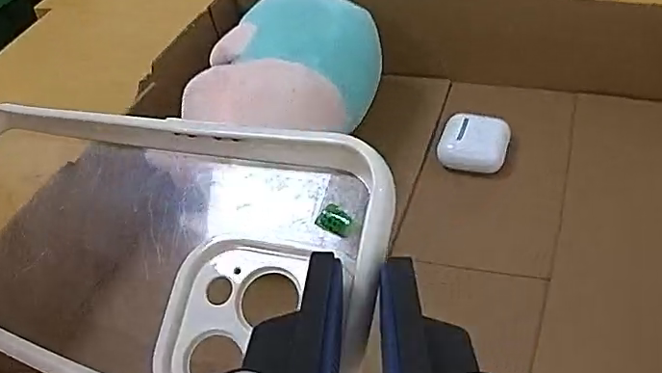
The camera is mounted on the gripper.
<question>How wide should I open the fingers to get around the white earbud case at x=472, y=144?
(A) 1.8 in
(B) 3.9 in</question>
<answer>A</answer>
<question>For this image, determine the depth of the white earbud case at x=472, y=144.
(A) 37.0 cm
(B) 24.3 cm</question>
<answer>A</answer>
